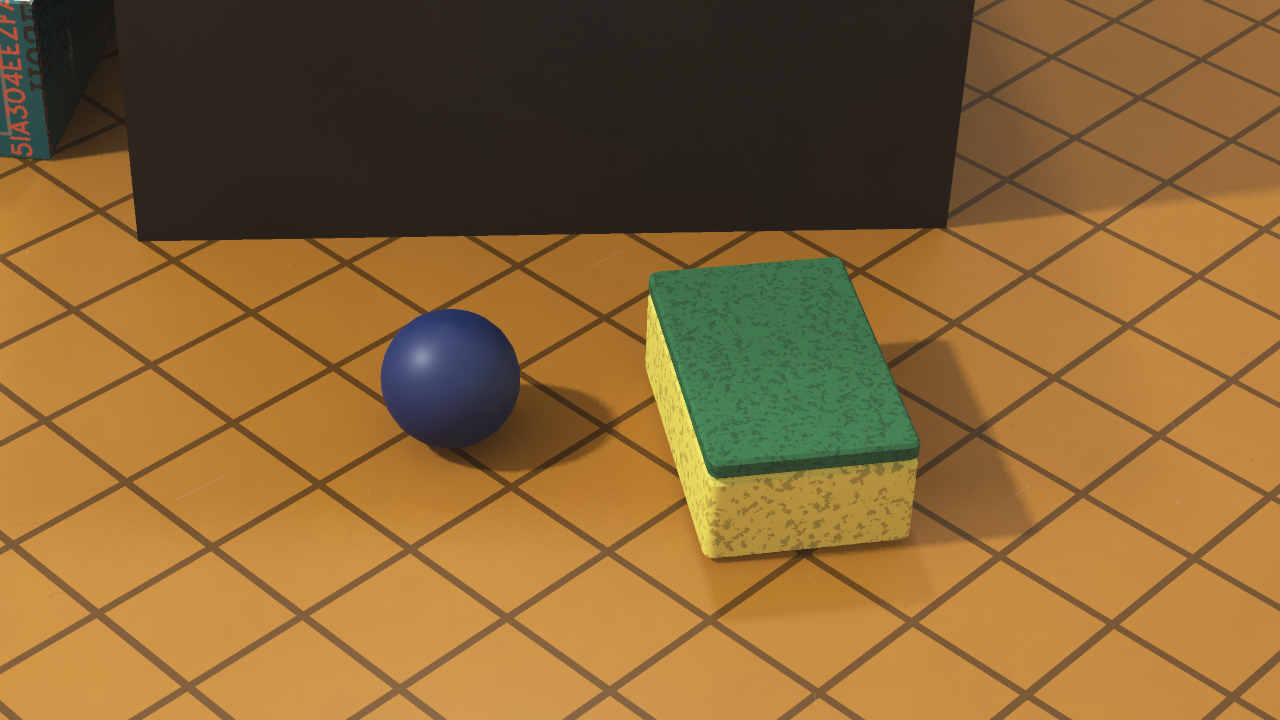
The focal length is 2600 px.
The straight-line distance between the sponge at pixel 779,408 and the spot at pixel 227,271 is 201 mm.
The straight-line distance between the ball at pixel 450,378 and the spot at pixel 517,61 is 123 mm.
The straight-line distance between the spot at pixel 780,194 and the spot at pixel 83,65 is 247 mm.
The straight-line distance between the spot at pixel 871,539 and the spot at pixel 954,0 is 180 mm.
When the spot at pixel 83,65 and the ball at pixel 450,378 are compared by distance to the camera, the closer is the ball at pixel 450,378.
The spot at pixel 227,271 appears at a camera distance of 813 mm.
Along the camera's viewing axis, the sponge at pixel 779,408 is 710 mm out.
